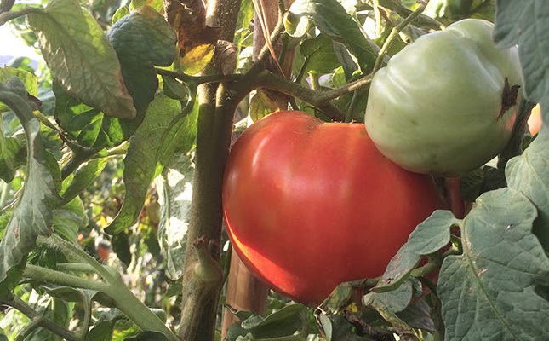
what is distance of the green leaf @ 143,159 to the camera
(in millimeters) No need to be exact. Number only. 533
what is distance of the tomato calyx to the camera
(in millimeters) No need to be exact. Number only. 451
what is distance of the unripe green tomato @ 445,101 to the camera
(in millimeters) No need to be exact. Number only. 441
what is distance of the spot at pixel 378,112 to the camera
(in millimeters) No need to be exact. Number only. 465
